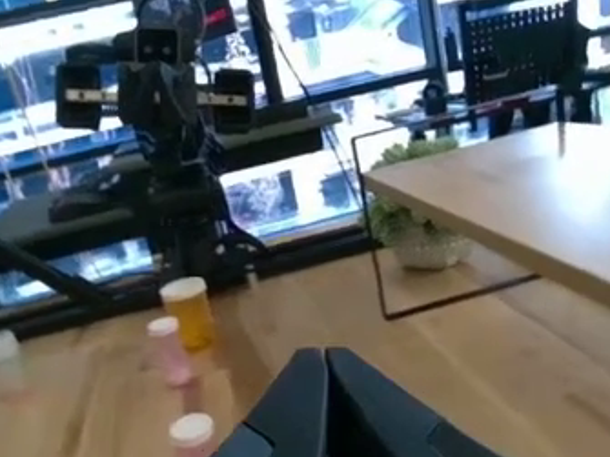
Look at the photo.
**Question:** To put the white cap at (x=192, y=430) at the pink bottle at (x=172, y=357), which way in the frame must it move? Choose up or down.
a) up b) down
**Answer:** a

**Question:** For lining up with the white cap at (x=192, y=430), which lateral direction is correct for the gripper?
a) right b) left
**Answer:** b

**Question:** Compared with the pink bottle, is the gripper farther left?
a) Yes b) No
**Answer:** b

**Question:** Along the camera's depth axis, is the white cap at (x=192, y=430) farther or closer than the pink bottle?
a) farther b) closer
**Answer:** b

